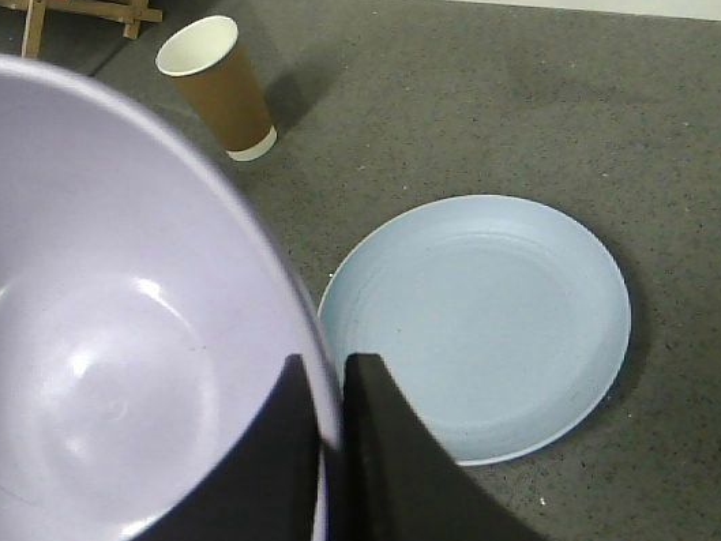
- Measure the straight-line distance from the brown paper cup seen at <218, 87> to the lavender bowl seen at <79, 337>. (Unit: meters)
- ~0.519 m.
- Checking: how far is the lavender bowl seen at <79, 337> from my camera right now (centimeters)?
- ~16.2 cm.
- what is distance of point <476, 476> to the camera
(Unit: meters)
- ~0.446 m.
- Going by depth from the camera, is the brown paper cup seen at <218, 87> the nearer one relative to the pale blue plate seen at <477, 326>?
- No.
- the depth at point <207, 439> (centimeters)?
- ~15.6 cm.
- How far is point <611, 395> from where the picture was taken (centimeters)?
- ~45.2 cm.
